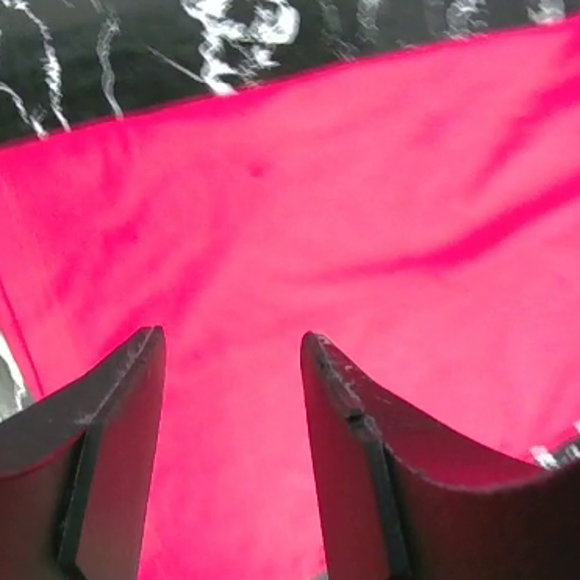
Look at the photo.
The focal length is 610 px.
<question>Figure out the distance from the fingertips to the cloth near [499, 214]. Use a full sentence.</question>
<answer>The straight-line distance between the gripper tips and the cloth near [499, 214] is 29.7 centimetres.</answer>
